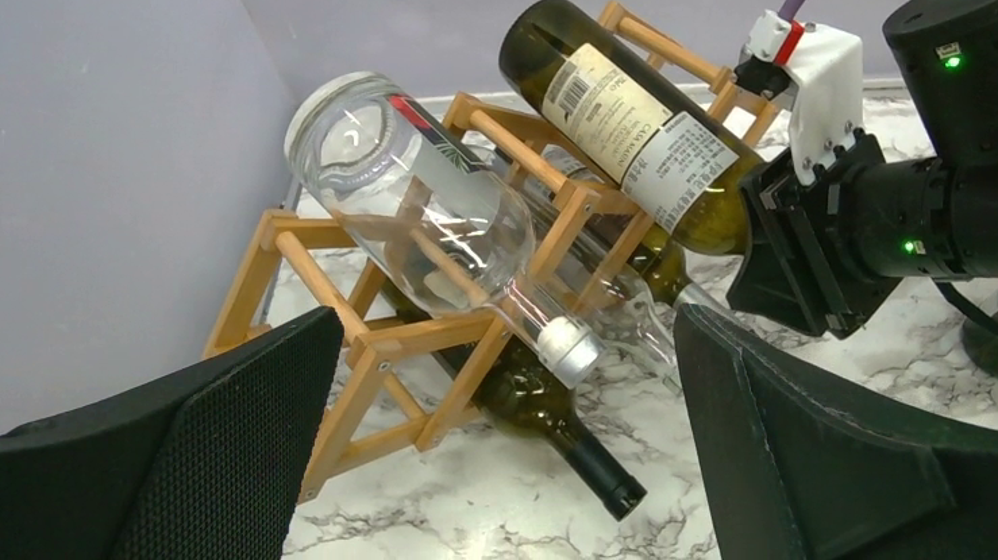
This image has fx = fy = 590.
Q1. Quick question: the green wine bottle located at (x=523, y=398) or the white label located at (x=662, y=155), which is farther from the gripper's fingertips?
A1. green wine bottle

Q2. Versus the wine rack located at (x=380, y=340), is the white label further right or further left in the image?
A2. right

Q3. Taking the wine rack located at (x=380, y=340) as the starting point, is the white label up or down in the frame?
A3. up

